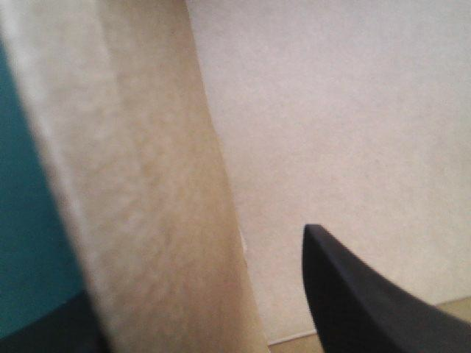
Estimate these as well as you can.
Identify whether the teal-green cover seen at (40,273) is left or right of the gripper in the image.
The answer is left.
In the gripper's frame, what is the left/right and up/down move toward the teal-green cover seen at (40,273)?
It's 8.8 cm left and 3.6 cm down.
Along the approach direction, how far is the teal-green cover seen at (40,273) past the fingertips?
About 3.7 cm.
